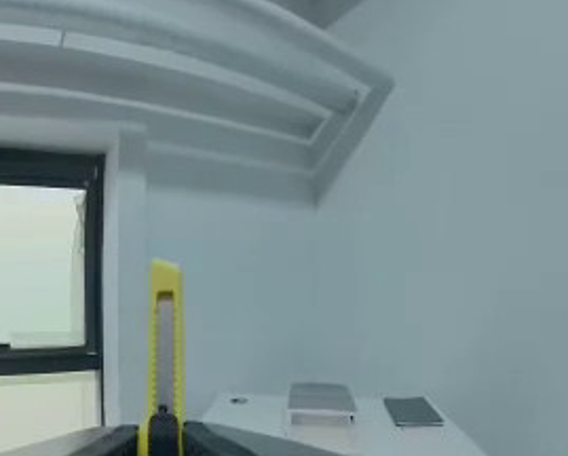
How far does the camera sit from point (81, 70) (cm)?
99.6 cm

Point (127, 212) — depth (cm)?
101.5 cm

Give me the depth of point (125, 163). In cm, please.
104.2 cm

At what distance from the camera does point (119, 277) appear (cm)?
95.2 cm

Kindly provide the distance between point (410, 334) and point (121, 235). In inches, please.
46.1 in

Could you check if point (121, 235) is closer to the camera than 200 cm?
yes

